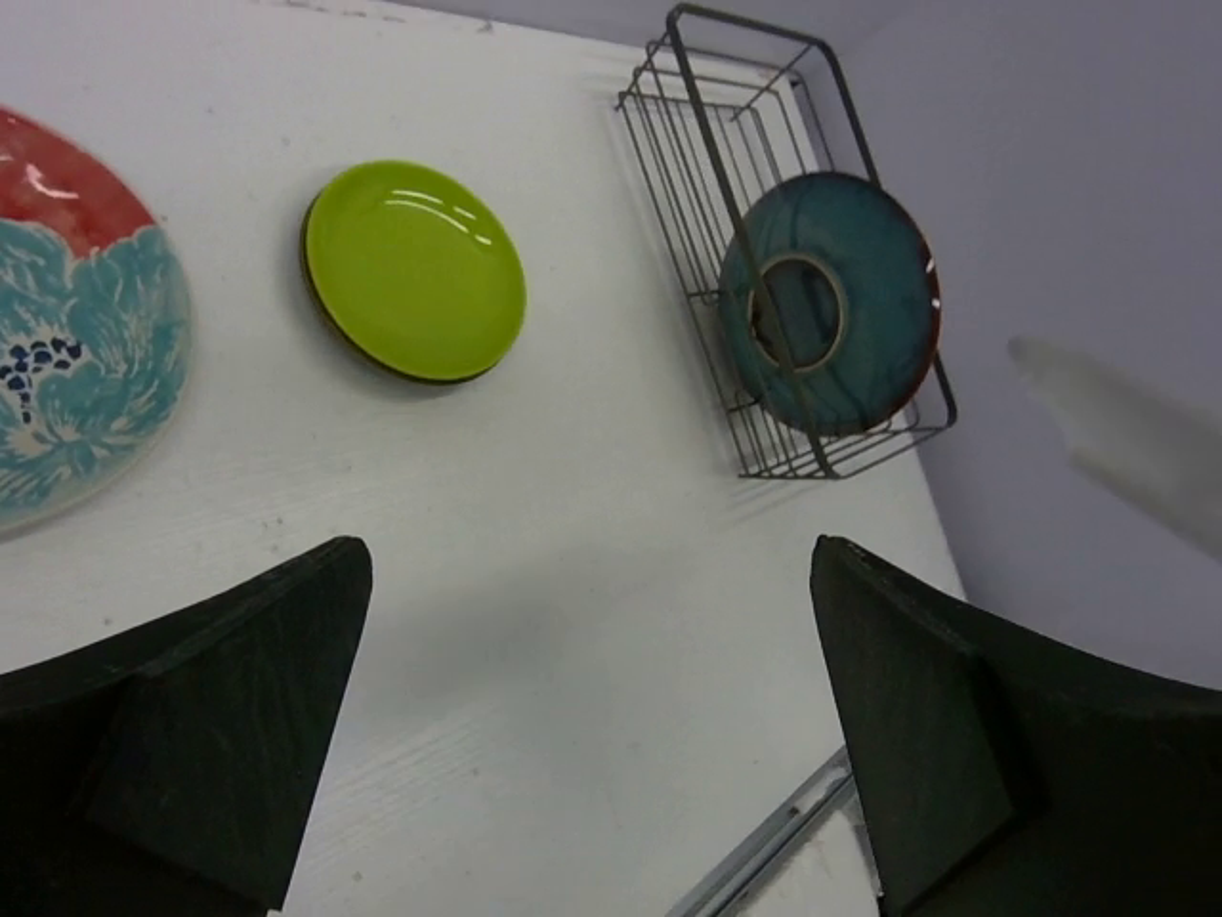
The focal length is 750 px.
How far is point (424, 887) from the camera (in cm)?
42.9
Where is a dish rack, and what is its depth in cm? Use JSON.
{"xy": [736, 106], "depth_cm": 80.1}
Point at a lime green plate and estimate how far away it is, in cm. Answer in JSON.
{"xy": [413, 268], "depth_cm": 49.3}
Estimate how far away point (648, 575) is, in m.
0.585
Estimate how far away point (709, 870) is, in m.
0.561
